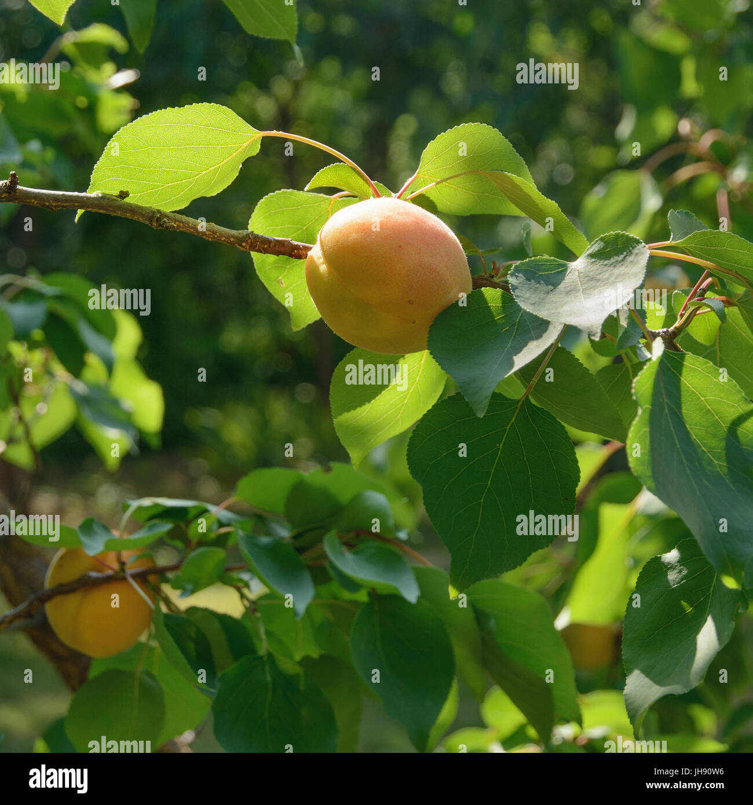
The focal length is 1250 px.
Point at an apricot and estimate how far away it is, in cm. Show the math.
Position in the image: (385, 274)
Edge pixels: (309, 291), (464, 255)
Apparent span = √((464 − 309)² + (291 − 255)²) = 159 px
Real span ≈ 4.8 cm
Depth = focal length × real span ÷ apparent span = 1250 × 4.8 ÷ 159 = 37.7 cm
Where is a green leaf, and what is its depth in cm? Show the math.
Position in the image: (491, 480)
Edge pixels: (486, 577), (494, 395)
Apparent span = √((494 − 486)² + (577 − 395)²) = 182 px
Real span ≈ 5.6 cm
Depth = focal length × real span ÷ apparent span = 1250 × 5.6 ÷ 182 = 38.5 cm
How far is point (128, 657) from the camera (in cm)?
56.1
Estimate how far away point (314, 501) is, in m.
0.55
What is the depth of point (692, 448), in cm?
35.9
